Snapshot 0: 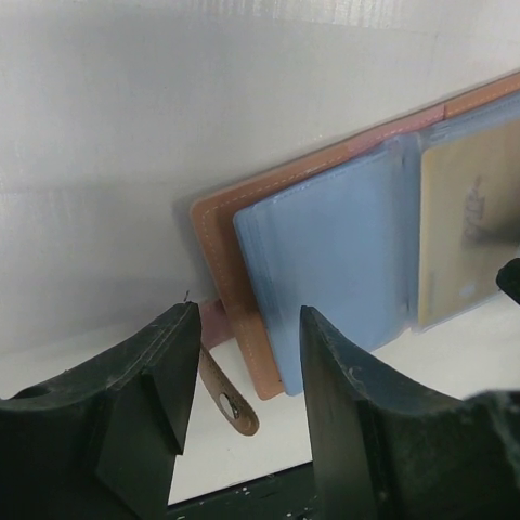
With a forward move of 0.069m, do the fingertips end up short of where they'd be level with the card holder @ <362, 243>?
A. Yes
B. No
B
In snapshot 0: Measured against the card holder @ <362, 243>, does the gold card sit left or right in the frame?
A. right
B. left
A
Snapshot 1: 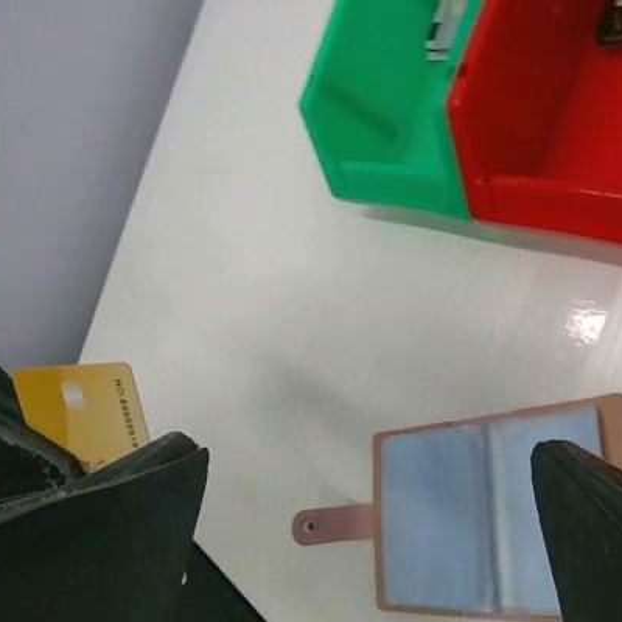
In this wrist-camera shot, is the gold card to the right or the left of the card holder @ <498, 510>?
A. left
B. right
A
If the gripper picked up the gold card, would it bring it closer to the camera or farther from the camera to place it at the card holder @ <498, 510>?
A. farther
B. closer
A
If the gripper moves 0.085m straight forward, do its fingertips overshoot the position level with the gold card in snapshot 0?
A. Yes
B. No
A
